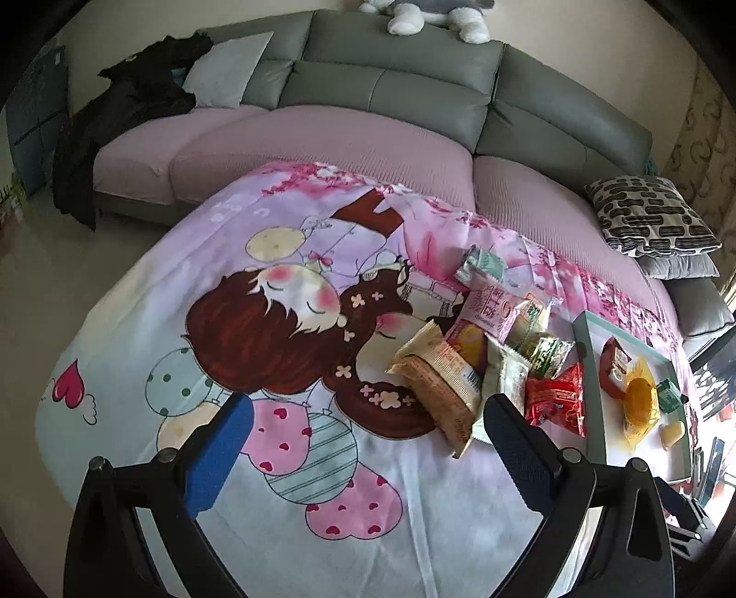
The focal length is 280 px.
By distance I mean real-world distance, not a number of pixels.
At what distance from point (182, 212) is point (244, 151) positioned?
26.8 cm

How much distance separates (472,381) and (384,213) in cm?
25.7

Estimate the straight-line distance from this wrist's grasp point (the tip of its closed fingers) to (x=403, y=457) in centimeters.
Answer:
9.9

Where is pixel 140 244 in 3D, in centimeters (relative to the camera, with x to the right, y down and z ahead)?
(-75.0, -23.9, 69.2)

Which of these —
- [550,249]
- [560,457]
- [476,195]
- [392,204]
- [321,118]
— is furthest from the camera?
[321,118]

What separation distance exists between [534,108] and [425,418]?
112.9 cm

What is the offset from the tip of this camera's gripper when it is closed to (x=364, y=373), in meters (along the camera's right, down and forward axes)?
(-0.002, 0.013, 0.102)

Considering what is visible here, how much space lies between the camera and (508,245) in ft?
1.291

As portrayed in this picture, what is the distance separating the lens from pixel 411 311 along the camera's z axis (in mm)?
281

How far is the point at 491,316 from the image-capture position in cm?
23.3

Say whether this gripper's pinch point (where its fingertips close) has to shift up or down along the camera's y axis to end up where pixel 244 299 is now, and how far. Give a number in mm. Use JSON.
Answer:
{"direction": "up", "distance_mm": 51}

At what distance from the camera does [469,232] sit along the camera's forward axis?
388 mm

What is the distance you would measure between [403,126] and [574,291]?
706 mm

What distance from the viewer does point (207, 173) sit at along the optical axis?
53.5 cm

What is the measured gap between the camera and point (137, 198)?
61.4 cm

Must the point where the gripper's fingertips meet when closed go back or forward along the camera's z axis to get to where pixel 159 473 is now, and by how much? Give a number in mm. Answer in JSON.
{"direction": "back", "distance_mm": 78}

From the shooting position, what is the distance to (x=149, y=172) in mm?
560

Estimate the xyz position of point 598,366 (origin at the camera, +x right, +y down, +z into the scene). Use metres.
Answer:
(0.306, 0.066, 0.275)

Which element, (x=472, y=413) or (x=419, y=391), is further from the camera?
(x=419, y=391)

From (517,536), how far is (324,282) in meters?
0.299

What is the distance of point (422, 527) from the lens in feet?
0.527

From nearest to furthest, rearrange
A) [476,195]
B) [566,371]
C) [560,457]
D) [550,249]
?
[560,457] → [566,371] → [550,249] → [476,195]

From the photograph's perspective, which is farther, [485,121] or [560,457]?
[485,121]

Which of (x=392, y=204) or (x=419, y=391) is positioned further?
(x=392, y=204)

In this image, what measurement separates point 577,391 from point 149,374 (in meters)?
0.372

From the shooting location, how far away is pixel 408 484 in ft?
0.593

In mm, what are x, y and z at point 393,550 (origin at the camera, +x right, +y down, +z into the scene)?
(19, 164, 147)
